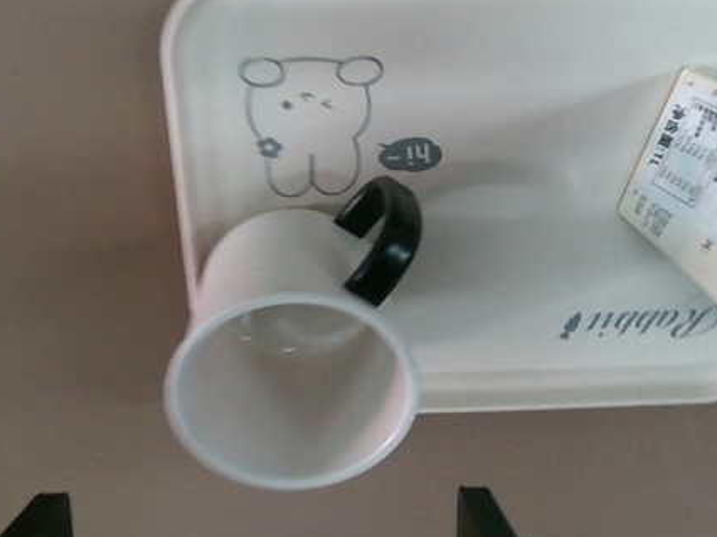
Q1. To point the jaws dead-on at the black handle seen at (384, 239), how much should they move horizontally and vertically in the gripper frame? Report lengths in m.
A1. 0.037 metres to the right, 0.062 metres up

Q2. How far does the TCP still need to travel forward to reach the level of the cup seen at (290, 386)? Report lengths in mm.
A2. approximately 154 millimetres

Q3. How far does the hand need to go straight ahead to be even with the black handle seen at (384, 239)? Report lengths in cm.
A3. approximately 7.7 centimetres

